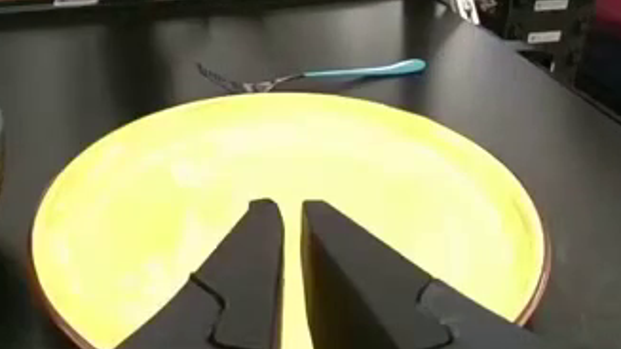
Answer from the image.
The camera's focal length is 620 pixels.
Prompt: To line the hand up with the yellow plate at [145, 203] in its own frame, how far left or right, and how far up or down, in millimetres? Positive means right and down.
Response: [-65, 114]

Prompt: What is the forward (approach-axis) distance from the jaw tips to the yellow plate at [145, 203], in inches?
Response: 9.1

